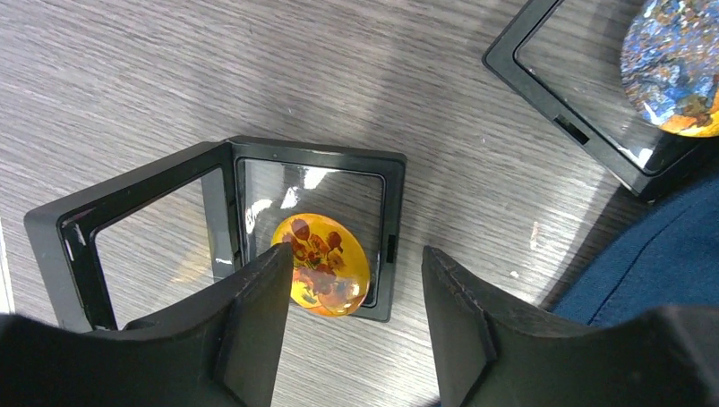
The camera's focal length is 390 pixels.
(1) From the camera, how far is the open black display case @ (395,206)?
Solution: 5.7 inches.
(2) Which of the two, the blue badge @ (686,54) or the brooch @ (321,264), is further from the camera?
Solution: The brooch.
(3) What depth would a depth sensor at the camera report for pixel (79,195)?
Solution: 3.7 inches.
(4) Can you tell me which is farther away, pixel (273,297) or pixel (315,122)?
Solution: Pixel (315,122).
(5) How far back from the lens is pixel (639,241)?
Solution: 4.8 inches.
